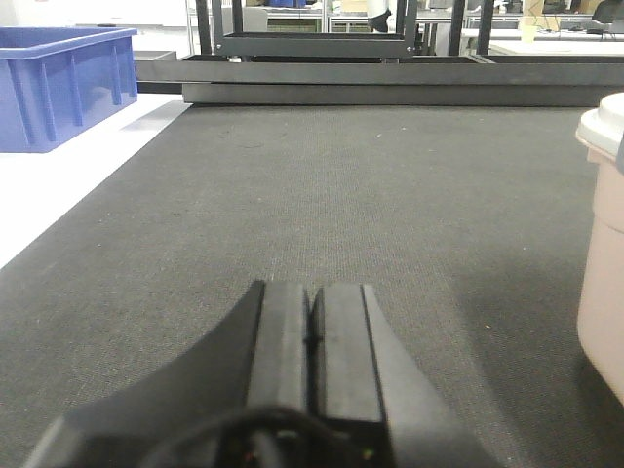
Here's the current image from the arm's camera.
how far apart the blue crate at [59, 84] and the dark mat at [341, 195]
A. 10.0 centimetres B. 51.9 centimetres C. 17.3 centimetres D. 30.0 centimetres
B. 51.9 centimetres

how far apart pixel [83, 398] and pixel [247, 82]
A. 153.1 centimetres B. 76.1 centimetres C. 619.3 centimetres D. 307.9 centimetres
B. 76.1 centimetres

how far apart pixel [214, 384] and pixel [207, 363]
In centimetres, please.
0.8 centimetres

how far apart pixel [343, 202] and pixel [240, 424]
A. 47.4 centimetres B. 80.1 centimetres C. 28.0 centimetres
A. 47.4 centimetres

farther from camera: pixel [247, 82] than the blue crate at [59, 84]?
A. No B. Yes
B. Yes

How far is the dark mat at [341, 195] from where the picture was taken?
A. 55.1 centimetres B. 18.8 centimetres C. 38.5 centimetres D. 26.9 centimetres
A. 55.1 centimetres

